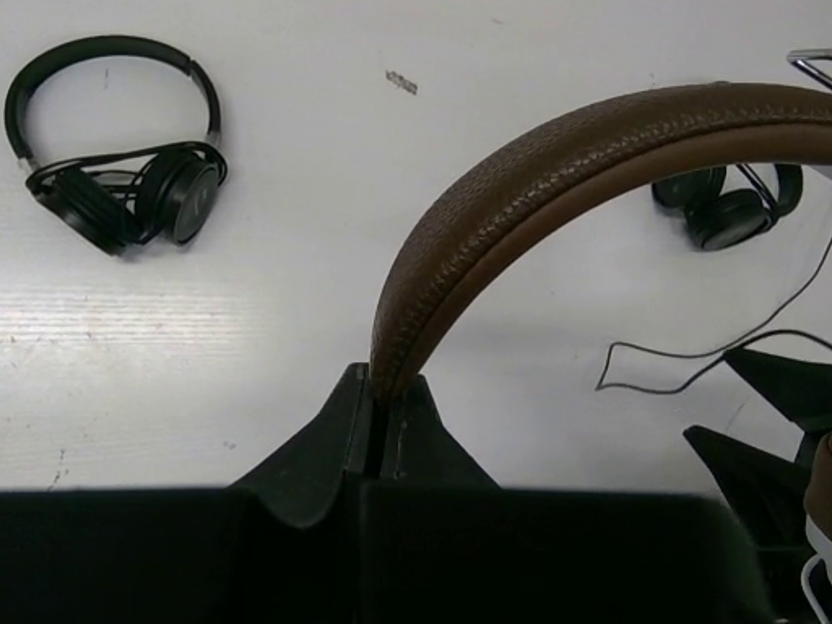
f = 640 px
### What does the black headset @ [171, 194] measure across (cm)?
About 14.0 centimeters, judging by the image.

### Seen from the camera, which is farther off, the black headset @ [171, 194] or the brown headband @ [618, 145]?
I'd go with the black headset.

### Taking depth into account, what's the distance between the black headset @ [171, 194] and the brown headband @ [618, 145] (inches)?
15.4 inches or so.

